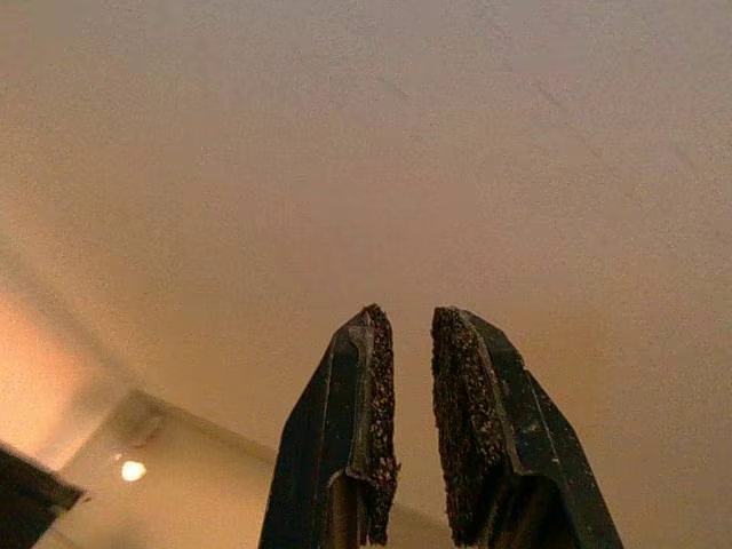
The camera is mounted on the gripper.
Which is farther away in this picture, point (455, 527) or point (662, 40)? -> It would be point (662, 40).
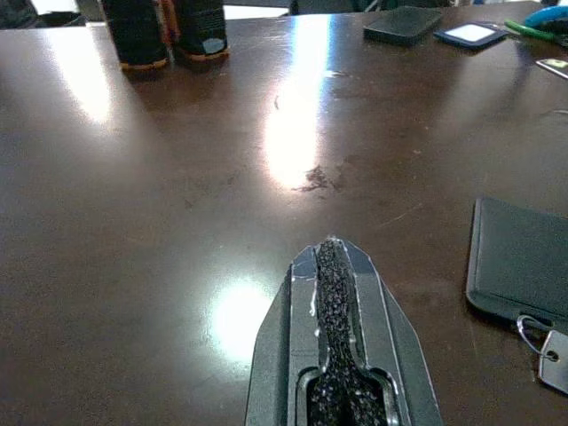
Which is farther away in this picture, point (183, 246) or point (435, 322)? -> It would be point (183, 246).
